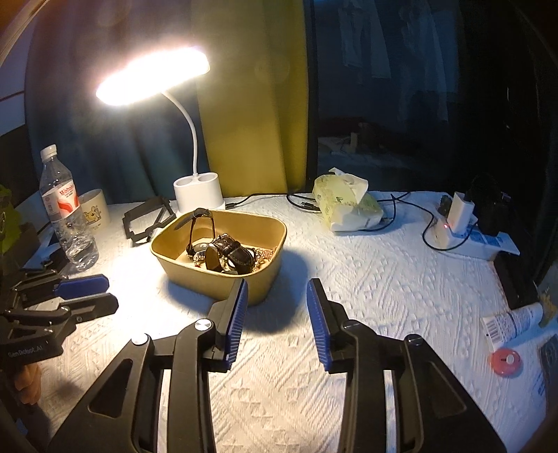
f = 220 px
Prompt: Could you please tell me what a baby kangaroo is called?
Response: A joey

Prompt: How much distance separates the camera from the tray @ (258, 278)?
Response: 20.3 cm.

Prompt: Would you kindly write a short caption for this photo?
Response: Black robotic grippers reach over a white-covered table lit by a bright desk lamp.

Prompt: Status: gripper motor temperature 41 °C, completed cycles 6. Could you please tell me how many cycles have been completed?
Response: 6 cycles

Prompt: How far is the surface at (426, 229) to the tray @ (258, 278)?
Response: 31.8 cm.

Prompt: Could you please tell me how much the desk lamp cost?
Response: I'm sorry, but the lamp's price can't be told from the photo.

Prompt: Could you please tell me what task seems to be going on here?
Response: A robot with gripper arms seems to be set up to handle items on a table, though no object is clearly being grasped yet.

